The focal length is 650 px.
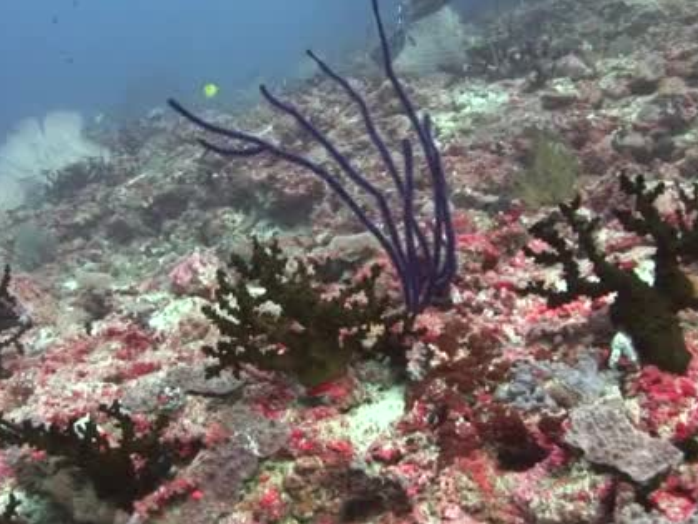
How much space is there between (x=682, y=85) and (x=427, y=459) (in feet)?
23.0

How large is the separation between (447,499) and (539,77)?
893 cm

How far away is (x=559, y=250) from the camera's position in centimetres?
307

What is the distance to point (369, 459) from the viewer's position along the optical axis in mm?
2829

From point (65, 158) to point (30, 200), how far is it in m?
5.70

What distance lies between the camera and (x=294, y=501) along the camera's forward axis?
9.44 ft

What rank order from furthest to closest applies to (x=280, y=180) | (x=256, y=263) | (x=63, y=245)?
1. (x=63, y=245)
2. (x=280, y=180)
3. (x=256, y=263)

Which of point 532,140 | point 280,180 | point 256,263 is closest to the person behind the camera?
point 256,263

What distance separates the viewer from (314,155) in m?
10.2

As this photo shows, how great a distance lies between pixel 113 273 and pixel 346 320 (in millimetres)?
7620

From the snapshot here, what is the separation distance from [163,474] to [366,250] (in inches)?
93.5

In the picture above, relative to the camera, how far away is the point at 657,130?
6971 millimetres

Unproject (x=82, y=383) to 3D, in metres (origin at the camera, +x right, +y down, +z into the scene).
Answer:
(-1.72, 0.78, 4.31)

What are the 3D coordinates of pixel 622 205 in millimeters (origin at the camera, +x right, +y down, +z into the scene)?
(2203, -455, 5065)

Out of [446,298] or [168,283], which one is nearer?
[446,298]

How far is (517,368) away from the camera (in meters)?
2.97

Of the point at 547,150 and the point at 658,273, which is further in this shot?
the point at 547,150

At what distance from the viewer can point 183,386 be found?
3.64 meters

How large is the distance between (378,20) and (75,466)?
98.4 inches

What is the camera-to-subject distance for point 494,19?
61.4 feet

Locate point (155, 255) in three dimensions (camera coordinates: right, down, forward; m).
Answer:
(-3.02, -0.11, 10.35)

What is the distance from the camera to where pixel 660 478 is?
2.29 m

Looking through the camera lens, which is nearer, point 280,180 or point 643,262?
point 643,262
